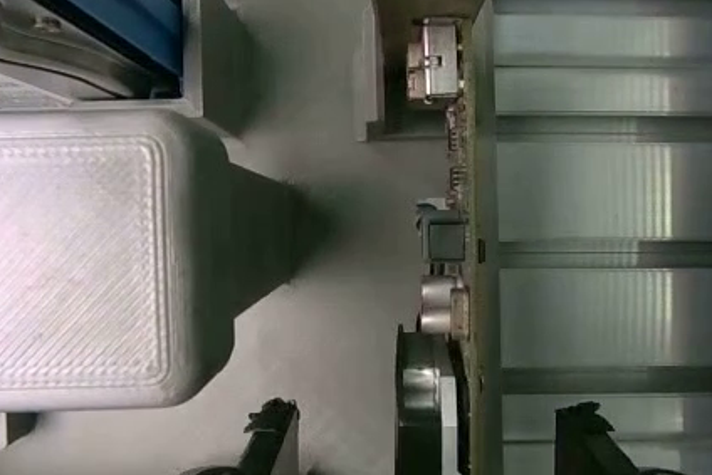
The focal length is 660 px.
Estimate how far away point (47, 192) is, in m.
0.061
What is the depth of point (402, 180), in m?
0.208
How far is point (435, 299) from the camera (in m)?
0.134
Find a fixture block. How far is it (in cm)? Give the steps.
Position in the image: (41, 252)
Endpoints: (107, 112), (117, 409)
Apparent size = sqrt((117 - 107)^2 + (409 - 112)^2) = 297 px
True size ≈ 2.8 cm
Distance = focal length * true size / apparent size = 660 * 2.8 / 297 = 6.2 cm
